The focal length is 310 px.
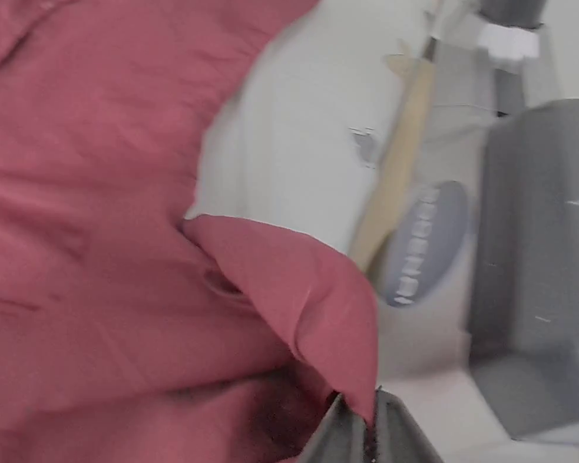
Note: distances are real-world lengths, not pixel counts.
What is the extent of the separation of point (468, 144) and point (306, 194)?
0.12m

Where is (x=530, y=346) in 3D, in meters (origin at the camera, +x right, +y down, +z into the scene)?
(0.072, 0.036, 0.070)

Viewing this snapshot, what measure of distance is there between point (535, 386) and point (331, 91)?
0.27 metres

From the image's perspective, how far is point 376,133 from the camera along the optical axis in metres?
0.27

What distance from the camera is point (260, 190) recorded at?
0.22m

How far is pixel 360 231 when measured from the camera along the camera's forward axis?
24.2 centimetres

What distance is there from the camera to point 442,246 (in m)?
0.14

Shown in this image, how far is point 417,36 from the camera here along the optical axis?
36.0 cm

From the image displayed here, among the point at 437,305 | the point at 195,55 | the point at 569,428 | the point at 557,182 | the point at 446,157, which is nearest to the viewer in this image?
the point at 569,428

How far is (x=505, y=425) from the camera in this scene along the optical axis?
0.08 metres

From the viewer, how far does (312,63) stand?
0.911 ft

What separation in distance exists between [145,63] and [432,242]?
23.3cm

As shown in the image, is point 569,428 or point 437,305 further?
point 437,305

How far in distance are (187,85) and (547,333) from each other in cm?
24.7

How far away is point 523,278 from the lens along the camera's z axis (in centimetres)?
8.3

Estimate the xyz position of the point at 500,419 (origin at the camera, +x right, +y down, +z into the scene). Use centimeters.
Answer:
(7.1, 6.8, 8.0)

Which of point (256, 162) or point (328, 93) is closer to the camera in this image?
point (256, 162)

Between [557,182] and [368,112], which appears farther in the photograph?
[368,112]

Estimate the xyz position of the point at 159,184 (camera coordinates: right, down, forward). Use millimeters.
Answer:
(-78, -28, 182)

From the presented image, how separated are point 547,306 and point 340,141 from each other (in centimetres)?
21.3

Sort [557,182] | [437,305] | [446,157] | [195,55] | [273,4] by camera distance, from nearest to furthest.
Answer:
1. [557,182]
2. [437,305]
3. [446,157]
4. [195,55]
5. [273,4]

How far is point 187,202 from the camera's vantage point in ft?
0.61

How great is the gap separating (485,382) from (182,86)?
0.799 feet
